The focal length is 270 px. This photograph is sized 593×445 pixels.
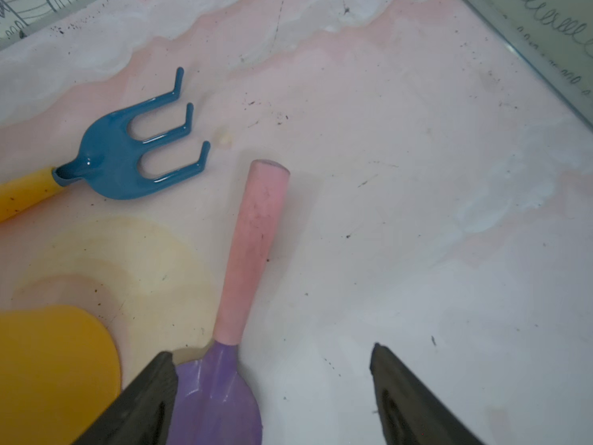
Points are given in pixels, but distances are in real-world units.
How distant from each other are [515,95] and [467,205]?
89 millimetres

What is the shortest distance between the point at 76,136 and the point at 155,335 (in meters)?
0.16

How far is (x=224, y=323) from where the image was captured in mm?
154

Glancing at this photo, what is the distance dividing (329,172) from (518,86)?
0.15 metres

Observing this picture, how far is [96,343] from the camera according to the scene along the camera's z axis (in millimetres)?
150

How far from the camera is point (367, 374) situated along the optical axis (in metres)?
0.17

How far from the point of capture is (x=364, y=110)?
0.20 meters

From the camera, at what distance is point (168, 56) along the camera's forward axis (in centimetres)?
21.1

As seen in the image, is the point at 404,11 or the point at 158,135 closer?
the point at 158,135

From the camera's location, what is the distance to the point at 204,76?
207mm

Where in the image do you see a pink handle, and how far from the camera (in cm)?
[255,234], 15.4 cm

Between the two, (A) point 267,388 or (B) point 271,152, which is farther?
(B) point 271,152

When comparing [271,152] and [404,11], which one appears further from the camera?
[404,11]

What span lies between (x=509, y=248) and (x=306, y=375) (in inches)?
5.72

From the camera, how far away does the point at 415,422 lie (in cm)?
7.4

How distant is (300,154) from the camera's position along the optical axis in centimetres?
19.4

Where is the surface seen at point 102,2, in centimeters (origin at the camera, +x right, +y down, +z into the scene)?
(-17.9, -18.9, 22.3)

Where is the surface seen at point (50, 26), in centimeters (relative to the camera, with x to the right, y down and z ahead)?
(-22.5, -16.7, 21.7)
